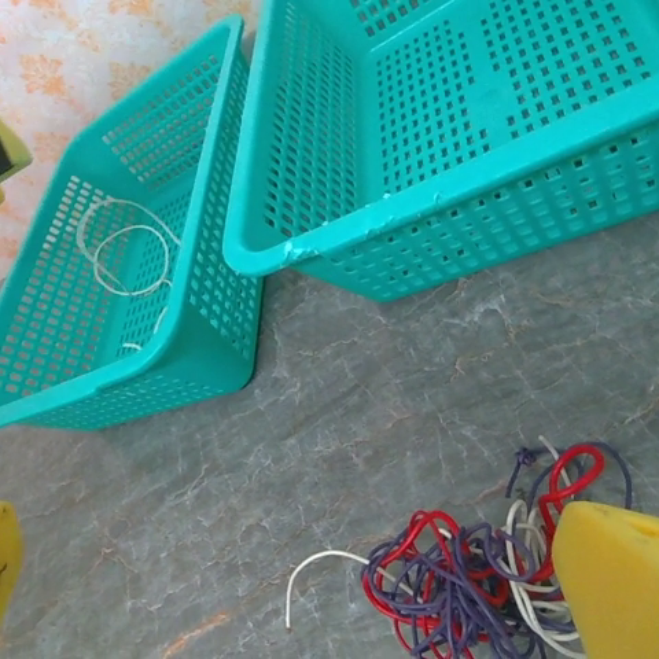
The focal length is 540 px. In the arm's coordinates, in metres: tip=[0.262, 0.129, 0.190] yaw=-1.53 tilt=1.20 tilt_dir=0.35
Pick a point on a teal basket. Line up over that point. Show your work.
Teal basket: at (431, 140)
Spot straight below the gripper: (564, 630)
Offset right in the image ≈ 0.001 m
Offset up in the image ≈ 0.306 m
Image right, in the arm's axes = (cos(yaw), sin(yaw)) = (cos(-1.53), sin(-1.53)) = (0.041, -0.999)
Image up, in the arm's axes = (-sin(yaw), cos(yaw)) = (0.999, 0.041)
Move = offset right × image right + offset up × image up = 0.001 × (0.041, -0.999) + 0.306 × (0.999, 0.041) = (0.306, 0.012) m
New position = tip + move = (0.262, 0.129) + (0.306, 0.012) = (0.568, 0.141) m
Distance to move = √(0.306² + 0.012²) = 0.306 m
Lined up to begin with (within 0.02 m)? 0.306 ≥ 0.02, so no
